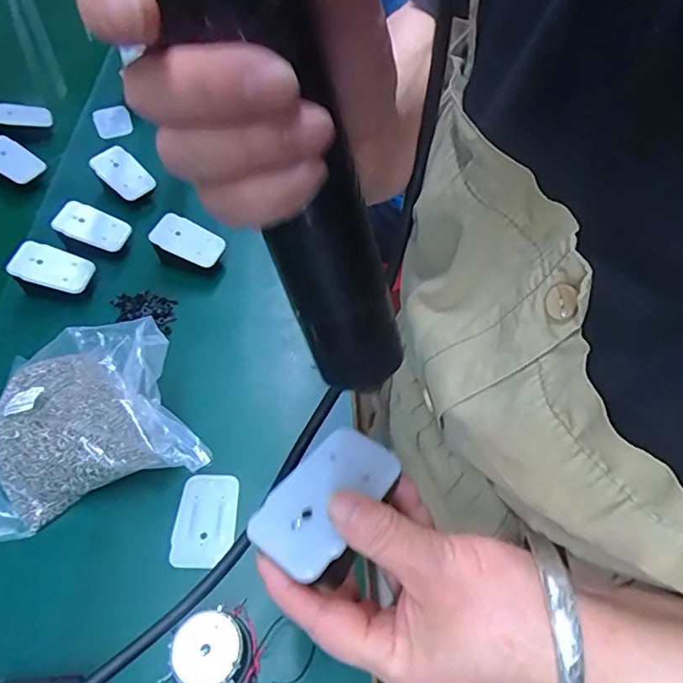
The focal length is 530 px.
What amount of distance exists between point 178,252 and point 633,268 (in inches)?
18.30

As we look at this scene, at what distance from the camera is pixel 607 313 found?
178 mm

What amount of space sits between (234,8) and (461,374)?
16.1 centimetres

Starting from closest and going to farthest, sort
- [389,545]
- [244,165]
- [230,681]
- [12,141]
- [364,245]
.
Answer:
[244,165]
[364,245]
[389,545]
[230,681]
[12,141]

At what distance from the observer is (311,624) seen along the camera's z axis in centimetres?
21.5

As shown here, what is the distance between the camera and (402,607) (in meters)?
0.213

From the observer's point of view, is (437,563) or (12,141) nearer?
(437,563)

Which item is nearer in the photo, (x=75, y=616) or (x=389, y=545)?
(x=389, y=545)

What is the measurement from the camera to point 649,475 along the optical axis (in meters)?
0.157

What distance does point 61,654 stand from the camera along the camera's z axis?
1.165 feet

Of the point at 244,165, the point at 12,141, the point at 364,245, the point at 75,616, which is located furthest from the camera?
the point at 12,141

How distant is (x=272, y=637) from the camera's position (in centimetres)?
35.7

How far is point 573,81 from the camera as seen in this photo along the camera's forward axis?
0.174 meters

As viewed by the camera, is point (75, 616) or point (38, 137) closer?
point (75, 616)

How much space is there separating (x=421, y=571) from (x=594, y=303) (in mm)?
118

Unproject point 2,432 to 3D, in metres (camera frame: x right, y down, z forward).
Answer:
(-0.248, 0.066, 0.388)

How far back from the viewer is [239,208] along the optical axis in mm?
150

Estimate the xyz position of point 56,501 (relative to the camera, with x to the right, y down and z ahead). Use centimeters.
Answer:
(-21.6, 12.1, 40.3)

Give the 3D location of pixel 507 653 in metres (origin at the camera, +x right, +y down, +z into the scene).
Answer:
(0.058, 0.110, 0.187)

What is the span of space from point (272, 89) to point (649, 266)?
0.125 meters

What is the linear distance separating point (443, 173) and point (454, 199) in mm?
15

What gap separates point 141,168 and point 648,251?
58.0 cm

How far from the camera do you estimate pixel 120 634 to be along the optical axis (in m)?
0.359
